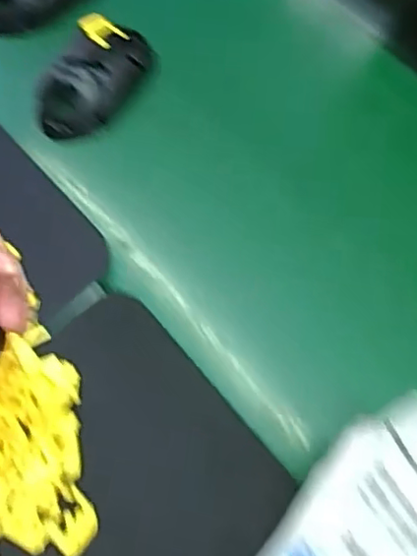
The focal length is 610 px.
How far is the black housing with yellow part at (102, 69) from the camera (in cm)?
49.9
